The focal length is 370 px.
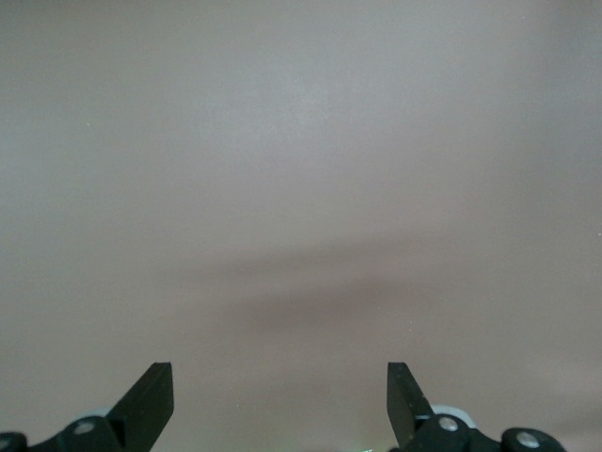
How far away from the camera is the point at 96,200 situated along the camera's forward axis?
591 mm

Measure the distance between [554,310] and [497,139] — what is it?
1.026 feet

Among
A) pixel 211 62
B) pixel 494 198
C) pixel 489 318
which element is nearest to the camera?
pixel 211 62

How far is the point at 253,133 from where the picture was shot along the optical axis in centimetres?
57.1

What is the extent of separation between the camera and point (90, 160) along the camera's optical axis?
0.579 metres

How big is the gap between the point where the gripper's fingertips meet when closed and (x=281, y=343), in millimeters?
491

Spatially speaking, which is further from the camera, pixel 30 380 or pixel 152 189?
pixel 30 380

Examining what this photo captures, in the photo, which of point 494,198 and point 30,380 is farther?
point 30,380

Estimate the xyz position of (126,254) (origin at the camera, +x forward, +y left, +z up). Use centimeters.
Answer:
(60.7, 29.7, -4.1)

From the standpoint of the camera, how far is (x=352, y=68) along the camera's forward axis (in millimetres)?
553

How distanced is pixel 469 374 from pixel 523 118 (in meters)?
0.442

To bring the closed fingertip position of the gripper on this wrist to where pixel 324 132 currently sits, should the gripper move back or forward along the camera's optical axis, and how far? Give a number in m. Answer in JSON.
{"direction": "forward", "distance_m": 0.406}

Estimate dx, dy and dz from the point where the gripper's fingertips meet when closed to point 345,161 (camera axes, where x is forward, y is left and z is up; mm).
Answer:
(415, -77, 171)

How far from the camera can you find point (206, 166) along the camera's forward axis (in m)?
0.581

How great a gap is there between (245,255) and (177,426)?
35.1 centimetres

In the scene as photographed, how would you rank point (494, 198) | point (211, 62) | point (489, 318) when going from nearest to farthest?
point (211, 62) → point (494, 198) → point (489, 318)

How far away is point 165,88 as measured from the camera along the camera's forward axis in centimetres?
55.9

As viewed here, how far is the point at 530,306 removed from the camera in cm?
62.3

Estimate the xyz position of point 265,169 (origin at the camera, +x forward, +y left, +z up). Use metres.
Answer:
(0.581, 0.061, 0.096)

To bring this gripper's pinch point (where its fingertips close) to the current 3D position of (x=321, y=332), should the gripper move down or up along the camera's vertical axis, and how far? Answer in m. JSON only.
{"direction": "down", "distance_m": 0.116}

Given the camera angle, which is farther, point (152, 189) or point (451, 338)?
point (451, 338)

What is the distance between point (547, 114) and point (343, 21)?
349mm

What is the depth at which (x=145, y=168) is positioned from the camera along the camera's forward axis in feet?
1.907

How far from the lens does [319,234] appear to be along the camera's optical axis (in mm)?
600

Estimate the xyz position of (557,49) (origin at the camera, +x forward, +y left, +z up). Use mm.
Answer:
(548, -384, 274)

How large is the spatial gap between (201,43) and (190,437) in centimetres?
67.8

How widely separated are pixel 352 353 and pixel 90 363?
1.524ft
